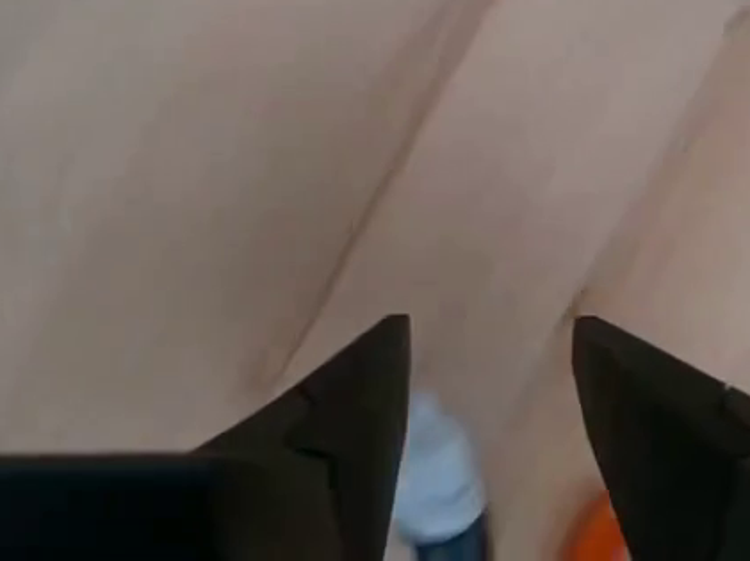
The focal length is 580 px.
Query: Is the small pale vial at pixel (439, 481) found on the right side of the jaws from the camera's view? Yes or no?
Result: No.
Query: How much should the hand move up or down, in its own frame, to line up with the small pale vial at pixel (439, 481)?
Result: 0.035 m down.
